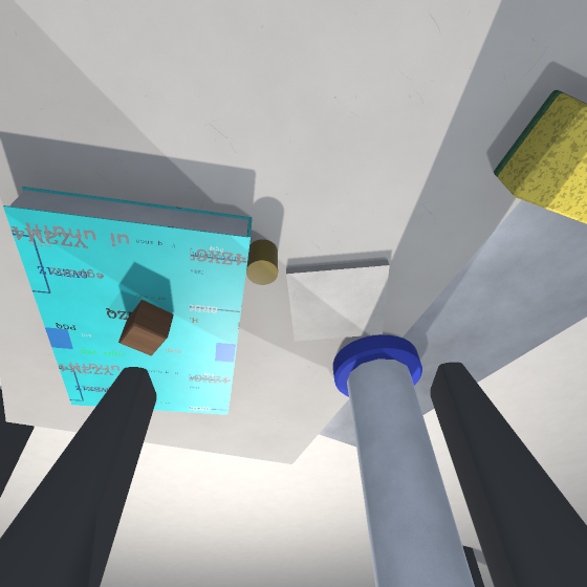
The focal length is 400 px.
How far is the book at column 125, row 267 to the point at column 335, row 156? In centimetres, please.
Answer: 17.0
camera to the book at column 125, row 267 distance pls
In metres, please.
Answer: 0.293
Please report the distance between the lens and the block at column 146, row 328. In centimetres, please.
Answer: 29.9
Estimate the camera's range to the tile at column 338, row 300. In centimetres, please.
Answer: 35.0
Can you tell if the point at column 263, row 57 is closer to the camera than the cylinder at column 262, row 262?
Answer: Yes
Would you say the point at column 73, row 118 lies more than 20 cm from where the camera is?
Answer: Yes
